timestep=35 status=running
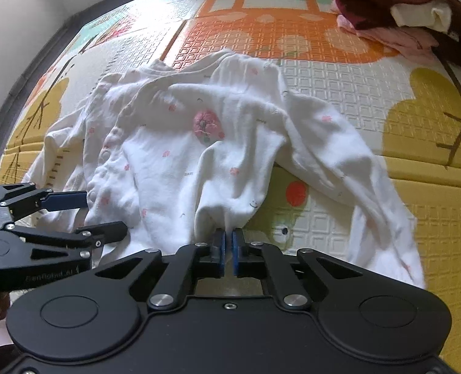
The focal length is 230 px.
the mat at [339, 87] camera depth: 22.1 centimetres
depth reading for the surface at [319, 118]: 16.5 centimetres
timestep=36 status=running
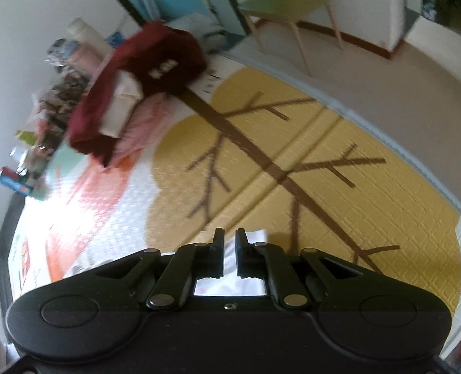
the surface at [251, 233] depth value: 22.4 centimetres
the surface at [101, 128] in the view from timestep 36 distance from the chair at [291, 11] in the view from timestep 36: 105.7 centimetres
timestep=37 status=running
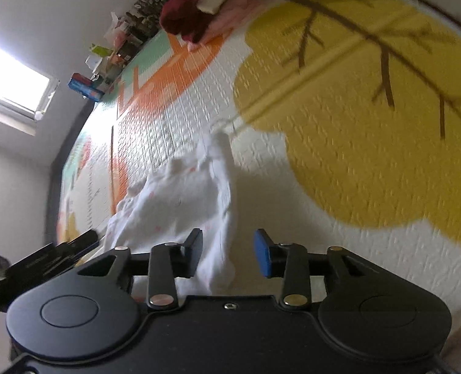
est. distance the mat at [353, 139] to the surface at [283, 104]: 8.7 centimetres
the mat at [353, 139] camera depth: 17.7 centimetres
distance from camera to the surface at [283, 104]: 22.8 centimetres
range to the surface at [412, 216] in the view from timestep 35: 15.7 centimetres
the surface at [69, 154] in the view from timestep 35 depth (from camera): 26.2 centimetres
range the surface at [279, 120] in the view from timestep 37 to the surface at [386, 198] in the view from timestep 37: 13.2 centimetres
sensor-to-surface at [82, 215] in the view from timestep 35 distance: 20.9 centimetres
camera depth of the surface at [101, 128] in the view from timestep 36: 30.1 centimetres
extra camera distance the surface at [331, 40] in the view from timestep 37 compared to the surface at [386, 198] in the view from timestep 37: 6.0 centimetres
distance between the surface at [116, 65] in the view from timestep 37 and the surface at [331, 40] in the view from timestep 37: 77.3 centimetres
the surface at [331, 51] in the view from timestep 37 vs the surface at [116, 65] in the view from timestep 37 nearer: the surface at [331, 51] in the view from timestep 37
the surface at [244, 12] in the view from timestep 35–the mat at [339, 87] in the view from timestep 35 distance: 26.1 centimetres
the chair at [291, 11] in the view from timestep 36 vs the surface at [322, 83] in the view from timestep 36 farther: the surface at [322, 83] in the view from timestep 36
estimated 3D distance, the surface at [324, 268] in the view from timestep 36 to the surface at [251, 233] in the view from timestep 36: 15.3 centimetres
